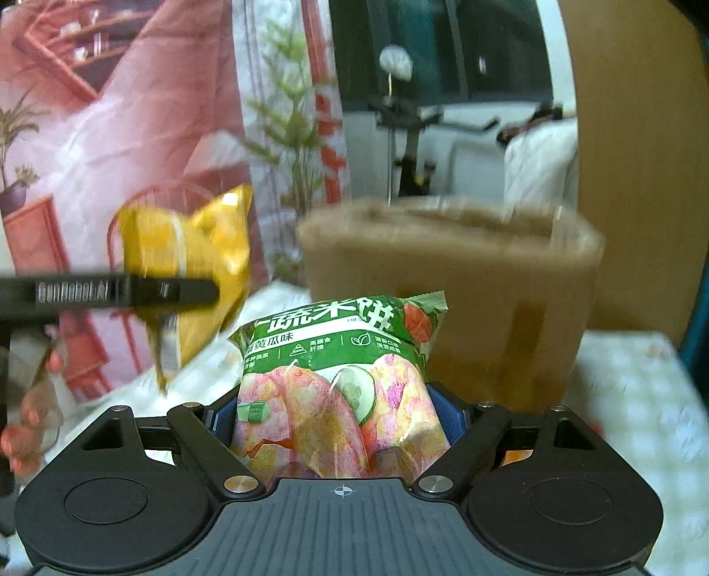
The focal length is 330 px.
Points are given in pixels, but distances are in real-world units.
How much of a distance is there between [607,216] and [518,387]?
470 mm

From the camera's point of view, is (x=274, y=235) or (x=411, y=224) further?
(x=274, y=235)

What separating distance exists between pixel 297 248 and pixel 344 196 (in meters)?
0.279

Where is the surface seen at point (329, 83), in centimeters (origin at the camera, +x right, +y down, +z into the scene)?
(-4.3, -84.2, 102.7)

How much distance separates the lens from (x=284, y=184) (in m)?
1.093

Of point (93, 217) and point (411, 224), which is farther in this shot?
point (93, 217)

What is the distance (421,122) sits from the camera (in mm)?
911

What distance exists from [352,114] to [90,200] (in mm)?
1287

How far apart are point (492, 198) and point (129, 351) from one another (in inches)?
61.08

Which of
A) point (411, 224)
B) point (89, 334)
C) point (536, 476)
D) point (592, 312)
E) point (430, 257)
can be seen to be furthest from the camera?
point (89, 334)

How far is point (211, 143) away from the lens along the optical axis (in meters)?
0.899

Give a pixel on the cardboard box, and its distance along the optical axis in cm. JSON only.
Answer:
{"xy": [465, 275], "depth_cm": 27.1}

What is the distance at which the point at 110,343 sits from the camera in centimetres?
90.6

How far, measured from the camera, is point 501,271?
25.3cm

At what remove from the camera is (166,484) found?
0.052 metres

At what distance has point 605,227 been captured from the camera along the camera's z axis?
489 mm

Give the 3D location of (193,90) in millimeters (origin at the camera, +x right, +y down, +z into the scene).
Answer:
(-460, -686, 795)

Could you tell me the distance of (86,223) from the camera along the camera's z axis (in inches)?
29.66
